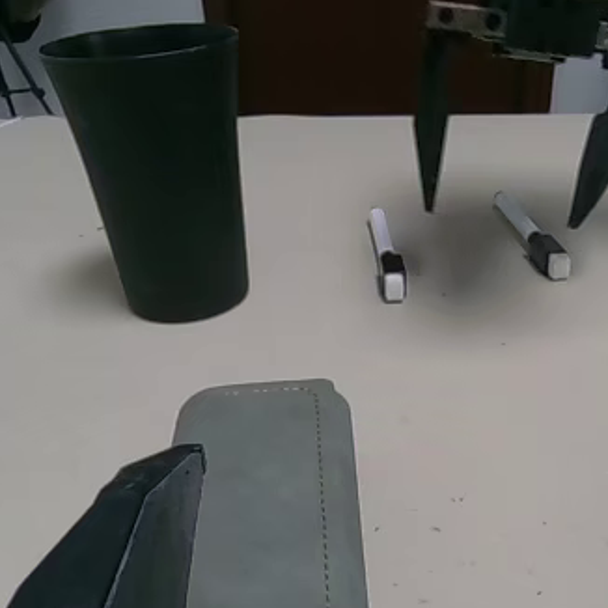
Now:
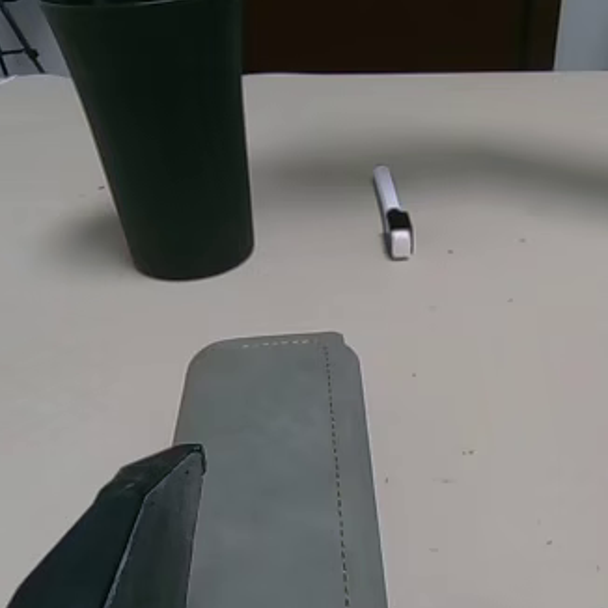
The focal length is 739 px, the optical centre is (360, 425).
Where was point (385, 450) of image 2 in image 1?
[374, 497]
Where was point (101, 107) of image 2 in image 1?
[98, 154]
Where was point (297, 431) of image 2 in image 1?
[285, 480]
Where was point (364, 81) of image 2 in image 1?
[361, 123]
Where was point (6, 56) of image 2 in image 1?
[13, 95]
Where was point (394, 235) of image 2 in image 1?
[388, 279]
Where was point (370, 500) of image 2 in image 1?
[357, 551]
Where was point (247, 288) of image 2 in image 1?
[239, 331]
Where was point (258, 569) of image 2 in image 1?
out of view
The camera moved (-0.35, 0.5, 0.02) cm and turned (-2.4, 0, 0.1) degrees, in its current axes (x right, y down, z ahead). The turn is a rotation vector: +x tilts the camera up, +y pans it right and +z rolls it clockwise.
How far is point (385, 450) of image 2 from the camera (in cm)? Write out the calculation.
Match in image 1: (374, 497)
Lens distortion: small
Corrected for the turn = (374, 497) rotated by (2.4, 0, -0.1) degrees = (374, 466)
Parallax in y = 466 − 450 = 16 px
Pixels from centre = 466 − 425 = 41 px
Depth = (focal length × move down − pixels from centre × move ahead) / parallax = (739 × 0.5 − 41 × 0.02) / 16 = (369.5 − 0.82) / 16 = 368.68 / 16 = 23.0 cm
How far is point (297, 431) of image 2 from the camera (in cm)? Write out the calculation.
Match in image 1: (285, 480)
Lens distortion: small
Corrected for the turn = (285, 480) rotated by (2.4, 0, -0.1) degrees = (285, 449)
Parallax in y = 449 − 431 = 18 px
Pixels from centre = 449 − 425 = 24 px
Depth = (focal length × move down − pixels from centre × move ahead) / parallax = (739 × 0.5 − 24 × 0.02) / 18 = (369.5 − 0.48) / 18 = 369.02 / 18 = 20.5 cm
